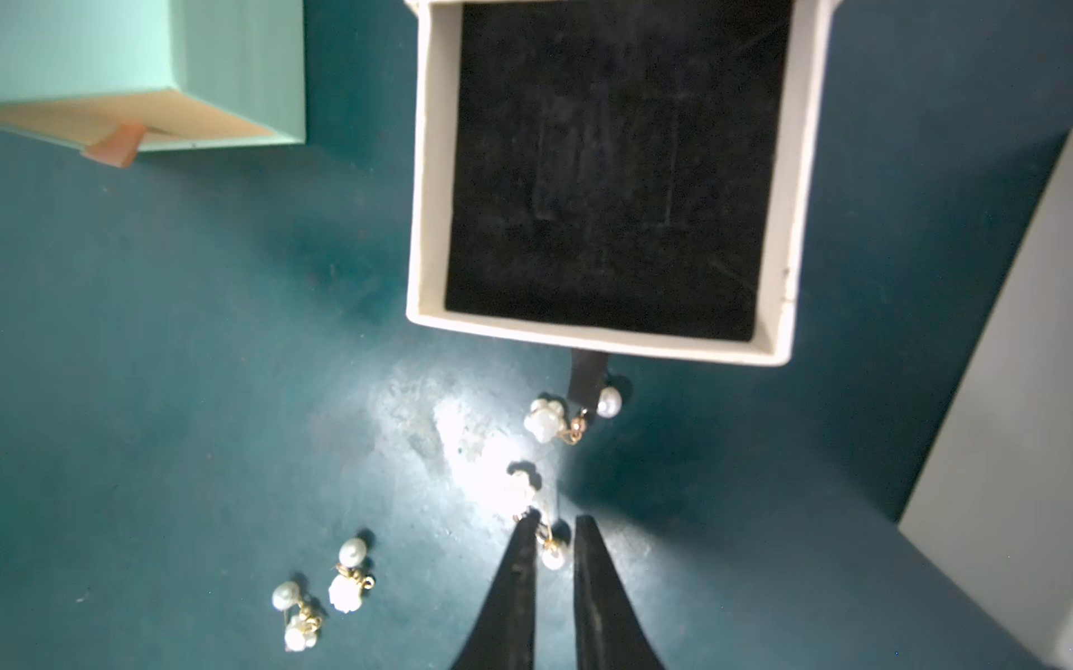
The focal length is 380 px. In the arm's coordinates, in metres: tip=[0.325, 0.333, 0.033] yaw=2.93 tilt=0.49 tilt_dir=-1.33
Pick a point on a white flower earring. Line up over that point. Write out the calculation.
White flower earring: at (352, 582)
Going straight down, the gripper lands at: (557, 505)
Offset right in the image: about -0.072 m
Offset up in the image: about -0.033 m
Image right, in the arm's axes = (cos(yaw), sin(yaw)) = (cos(2.93), sin(2.93)) = (-0.978, 0.210)
Image up, in the arm's axes = (-sin(yaw), cos(yaw)) = (-0.210, -0.978)
Move = offset right * image right + offset up * image up = -0.072 * (-0.978, 0.210) + (-0.033) * (-0.210, -0.978) = (0.077, 0.017) m
Target = tip + move = (0.325, 0.333) + (0.077, 0.017) = (0.402, 0.350) m
Length of the move = sqrt(0.077^2 + 0.017^2) = 0.079 m
Lined up before the move (within 0.02 m)? 0.079 >= 0.02, so no
